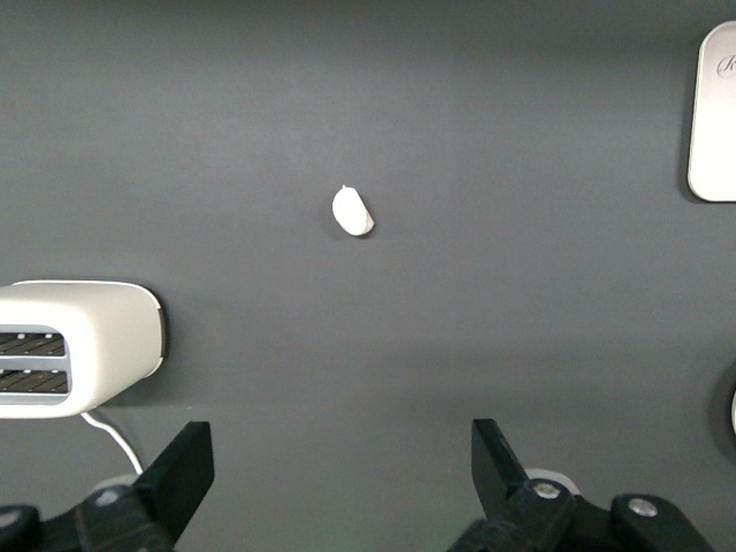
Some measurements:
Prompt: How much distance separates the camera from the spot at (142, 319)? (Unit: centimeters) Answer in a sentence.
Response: The spot at (142, 319) has a depth from the camera of 56.7 centimeters.

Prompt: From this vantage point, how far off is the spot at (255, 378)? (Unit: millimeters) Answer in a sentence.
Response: The spot at (255, 378) sits 635 millimeters from the camera.

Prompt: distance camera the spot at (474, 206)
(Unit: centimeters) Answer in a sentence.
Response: Measured from the camera, the spot at (474, 206) is 59.6 centimeters away.

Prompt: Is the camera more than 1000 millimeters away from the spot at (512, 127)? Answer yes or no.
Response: No.

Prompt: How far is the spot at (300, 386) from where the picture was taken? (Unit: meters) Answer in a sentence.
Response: Looking through the camera, the spot at (300, 386) is about 0.635 meters away.

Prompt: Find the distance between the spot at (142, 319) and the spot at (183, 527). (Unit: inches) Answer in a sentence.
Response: The direct distance between the spot at (142, 319) and the spot at (183, 527) works out to 19.7 inches.

